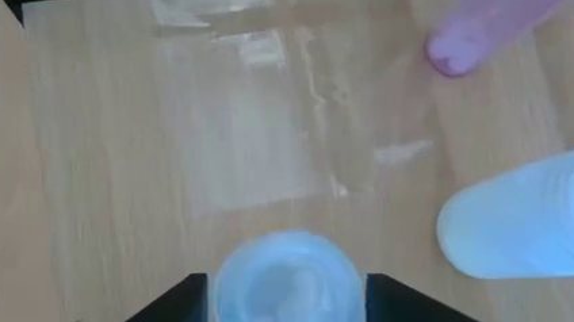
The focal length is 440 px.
What tool-frame translation puts the tip on the white bottle seen at (573,217) in centimeters? Just the number. Positive means right and up and forward.
(6.8, 2.0, 0.2)

what in-plane offset gets the end effector aligned with the pink white-capped bottle seen at (506,3) in the wrist cam view
Use centimeters. Just the number. Positive means right and up.
(6.8, 7.0)

What is the depth gap between the gripper fingertips and the pink white-capped bottle seen at (506,3), along the approach direction only in centimeters? Just the number.
4.8

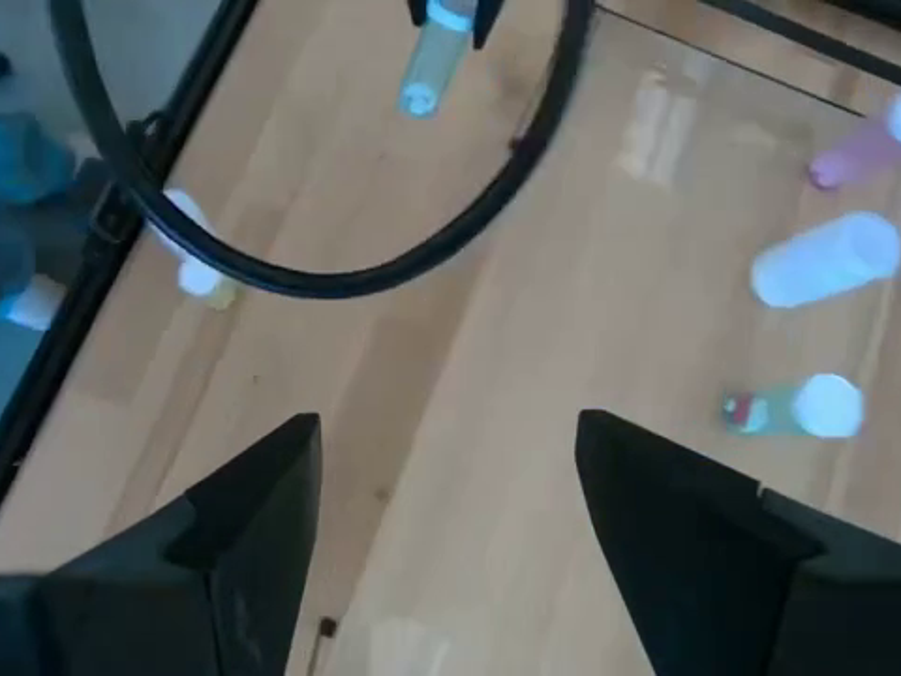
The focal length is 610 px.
What is the depth gap between the gripper fingertips and the white bottle seen at (843,254), along the approach direction only in centimeters? Just the number.
16.7

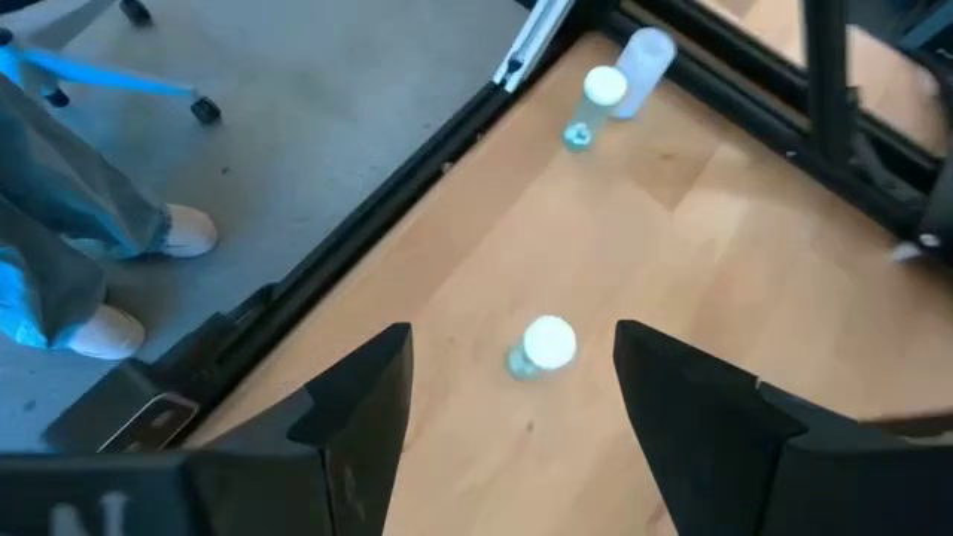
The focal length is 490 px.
What is the depth gap between the gripper fingertips and the white bottle seen at (646,57), along the approach direction only in centimeters? Just the number.
26.8

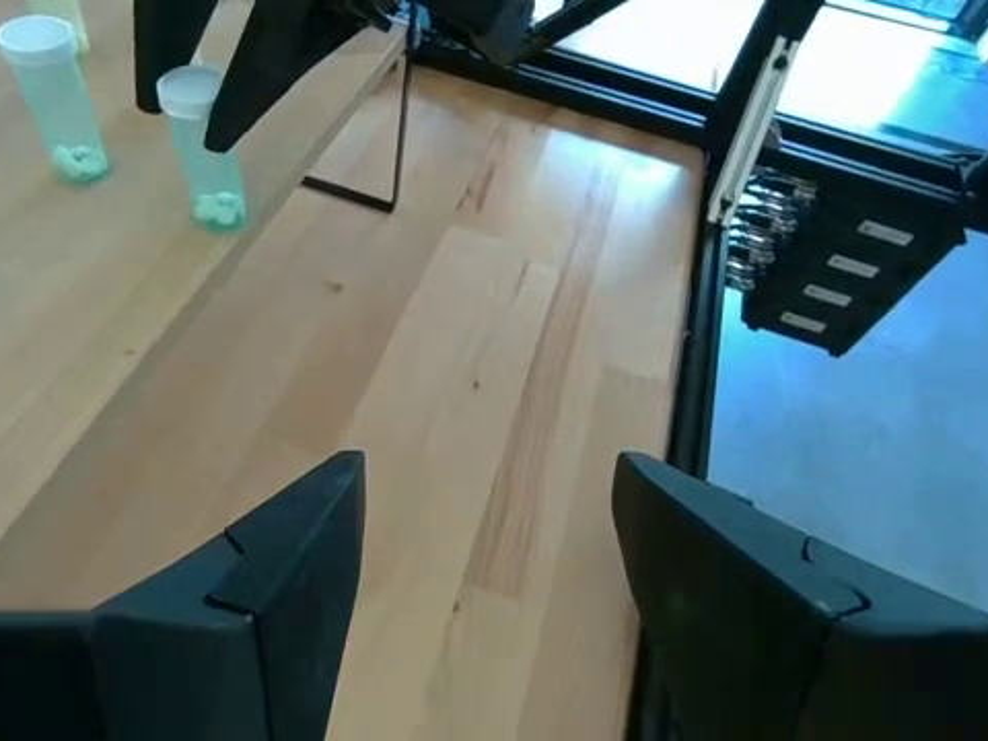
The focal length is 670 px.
What is the depth gap between the gripper fingertips and the ribbed whitish cap seen at (38,38), along the approach direction only in centimeters? Just the number.
18.0

